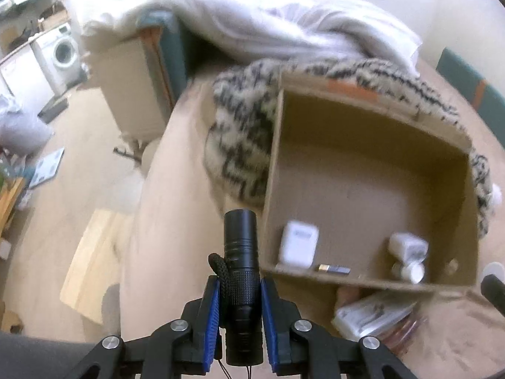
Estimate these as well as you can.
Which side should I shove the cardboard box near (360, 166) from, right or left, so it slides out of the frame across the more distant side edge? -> right
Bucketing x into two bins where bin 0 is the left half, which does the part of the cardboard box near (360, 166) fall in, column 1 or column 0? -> column 1
